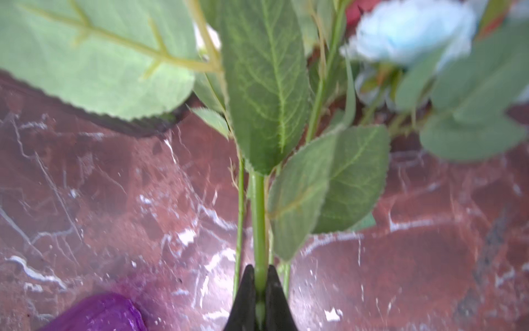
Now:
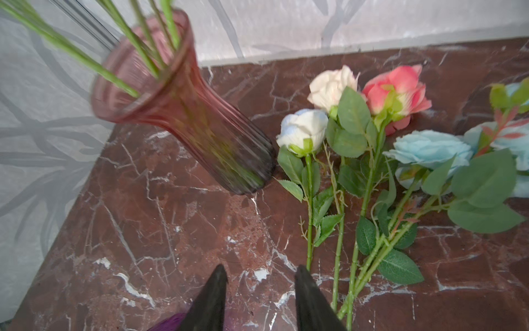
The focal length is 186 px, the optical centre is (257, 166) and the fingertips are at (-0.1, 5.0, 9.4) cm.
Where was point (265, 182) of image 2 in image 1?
[177, 115]
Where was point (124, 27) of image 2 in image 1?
out of view
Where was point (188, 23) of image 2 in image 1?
out of view
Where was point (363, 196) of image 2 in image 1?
[309, 121]
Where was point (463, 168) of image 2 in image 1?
[456, 60]
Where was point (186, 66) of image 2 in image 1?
out of view
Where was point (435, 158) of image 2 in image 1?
[419, 43]
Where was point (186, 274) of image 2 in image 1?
[96, 248]
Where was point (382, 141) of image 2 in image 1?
[340, 31]
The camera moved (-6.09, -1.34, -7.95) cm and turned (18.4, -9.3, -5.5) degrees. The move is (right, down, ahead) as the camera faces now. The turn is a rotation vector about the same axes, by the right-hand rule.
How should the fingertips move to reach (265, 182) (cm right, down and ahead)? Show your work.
In image 1: (177, 115)
Lens distortion: small
Corrected for the turn = (177, 115) rotated by (-18.4, 9.3, 5.5) degrees = (215, 172)
Parallax in x = 215 - 265 = -50 px
Pixels from centre = 215 - 257 = -42 px
Depth = (focal length * move right - pixels from centre * move ahead) / parallax = (186 * (-6.09) - (-42) * (-7.95)) / (-50) = (-1132.74 - 333.9) / (-50) = -1466.64 / (-50) = 29.3 cm
Right of the camera ≈ 1.2 cm
Down from the camera ≈ 2.3 cm
Offset = (right, down, depth) - fingertips = (1.2, 2.3, 29.3) - (-0.1, 5.0, 9.4) = (1.3, -2.7, 19.9) cm
Between the fingers? no
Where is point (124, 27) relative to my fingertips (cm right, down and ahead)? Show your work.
In image 1: out of view, so can't triangulate
Estimated depth ≈ 15.1 cm
Right of the camera ≈ -10.8 cm
Down from the camera ≈ -10.6 cm
Offset = (right, down, depth) - fingertips = (-10.8, -10.6, 15.1) - (-0.1, 5.0, 9.4) = (-10.7, -15.6, 5.7) cm
Between the fingers? no
